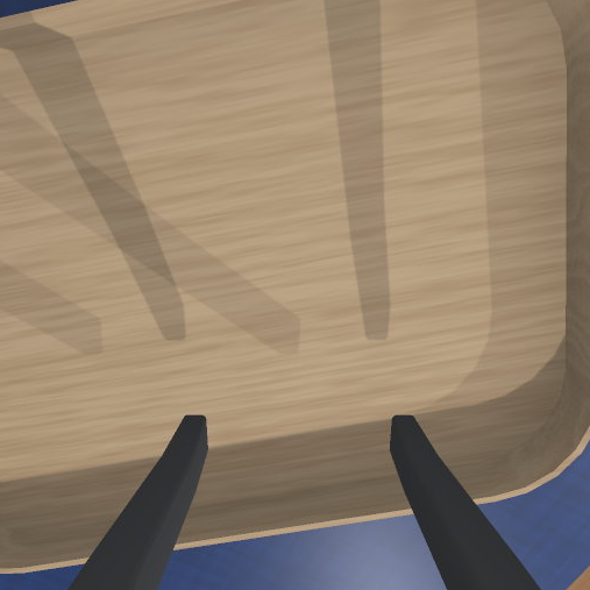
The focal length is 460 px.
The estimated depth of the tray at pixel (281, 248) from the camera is 0.17 meters.
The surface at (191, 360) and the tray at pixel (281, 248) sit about 0.06 meters from each other.
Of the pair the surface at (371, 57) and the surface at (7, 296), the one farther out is the surface at (7, 296).
